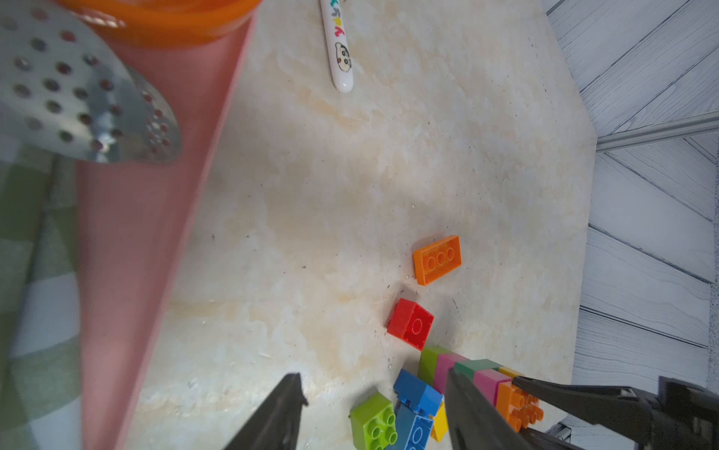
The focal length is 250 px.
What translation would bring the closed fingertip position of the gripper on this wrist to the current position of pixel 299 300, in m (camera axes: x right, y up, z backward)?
(-0.048, 0.010, -0.080)

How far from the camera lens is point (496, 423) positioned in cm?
6.7

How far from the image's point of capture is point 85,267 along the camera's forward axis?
0.11 metres

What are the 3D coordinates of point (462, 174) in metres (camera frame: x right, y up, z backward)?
(0.110, 0.070, -0.293)

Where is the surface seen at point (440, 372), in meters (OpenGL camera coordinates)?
(0.070, -0.120, -0.242)

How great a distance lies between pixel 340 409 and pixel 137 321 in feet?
0.48

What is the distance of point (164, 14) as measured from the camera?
3.30 inches

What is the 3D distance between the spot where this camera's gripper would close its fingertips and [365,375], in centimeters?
13.2

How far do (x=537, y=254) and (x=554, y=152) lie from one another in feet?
0.63

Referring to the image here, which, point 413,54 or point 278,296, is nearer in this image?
point 278,296

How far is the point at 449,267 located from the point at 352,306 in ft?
0.38

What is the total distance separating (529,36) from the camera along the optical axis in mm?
394

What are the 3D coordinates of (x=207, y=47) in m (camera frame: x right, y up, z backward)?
(-0.086, 0.095, -0.134)

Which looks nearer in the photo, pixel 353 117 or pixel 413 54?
pixel 353 117

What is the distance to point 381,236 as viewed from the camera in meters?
0.22

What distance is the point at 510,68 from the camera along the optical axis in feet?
1.17

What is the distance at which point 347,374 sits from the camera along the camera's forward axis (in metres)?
0.20

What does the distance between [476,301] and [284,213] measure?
0.26 metres

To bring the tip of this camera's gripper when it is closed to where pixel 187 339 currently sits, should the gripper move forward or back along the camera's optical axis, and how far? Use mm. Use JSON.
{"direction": "forward", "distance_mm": 41}

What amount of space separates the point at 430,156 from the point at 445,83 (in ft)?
0.26

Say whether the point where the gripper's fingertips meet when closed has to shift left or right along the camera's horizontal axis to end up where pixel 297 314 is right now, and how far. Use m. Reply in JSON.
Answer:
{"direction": "left", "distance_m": 0.049}

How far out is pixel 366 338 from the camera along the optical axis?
0.21 m

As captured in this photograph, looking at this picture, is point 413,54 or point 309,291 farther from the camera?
point 413,54

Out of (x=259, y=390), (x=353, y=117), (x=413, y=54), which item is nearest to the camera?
(x=259, y=390)

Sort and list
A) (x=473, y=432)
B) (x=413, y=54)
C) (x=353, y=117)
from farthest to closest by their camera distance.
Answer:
(x=413, y=54) → (x=353, y=117) → (x=473, y=432)

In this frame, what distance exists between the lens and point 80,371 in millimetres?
107

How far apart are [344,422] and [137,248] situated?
0.18 m
